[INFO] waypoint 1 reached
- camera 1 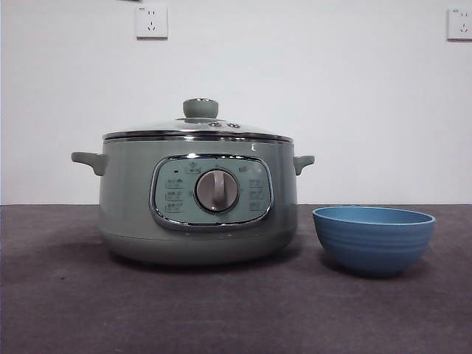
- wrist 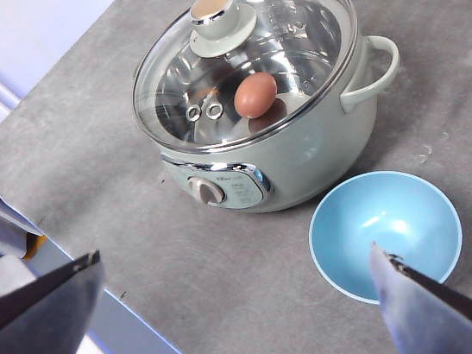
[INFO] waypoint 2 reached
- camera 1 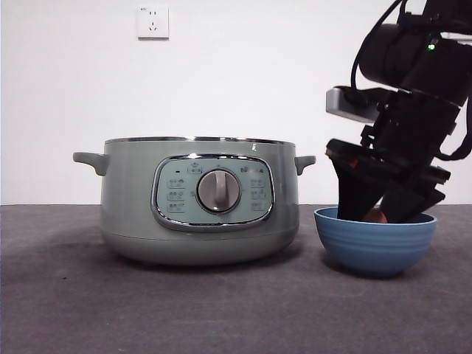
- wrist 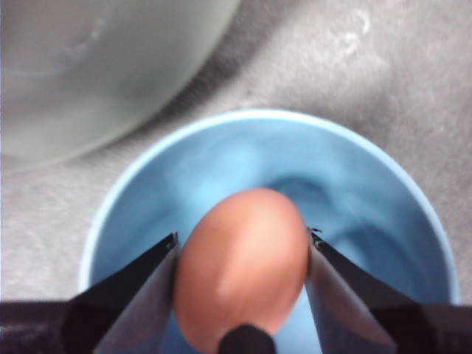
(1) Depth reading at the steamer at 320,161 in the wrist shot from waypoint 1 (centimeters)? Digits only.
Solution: 36.4
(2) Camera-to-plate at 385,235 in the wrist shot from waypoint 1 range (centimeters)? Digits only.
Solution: 36.5
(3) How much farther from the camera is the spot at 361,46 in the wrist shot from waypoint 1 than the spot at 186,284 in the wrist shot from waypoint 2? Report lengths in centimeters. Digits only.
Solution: 23.8
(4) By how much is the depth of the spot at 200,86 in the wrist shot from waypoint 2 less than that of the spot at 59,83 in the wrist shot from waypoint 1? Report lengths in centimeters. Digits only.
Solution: 62.5
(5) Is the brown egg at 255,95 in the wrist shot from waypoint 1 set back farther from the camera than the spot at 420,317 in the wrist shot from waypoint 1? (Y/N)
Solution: Y
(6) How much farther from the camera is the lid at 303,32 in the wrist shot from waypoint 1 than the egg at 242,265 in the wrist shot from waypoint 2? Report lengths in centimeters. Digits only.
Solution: 33.1
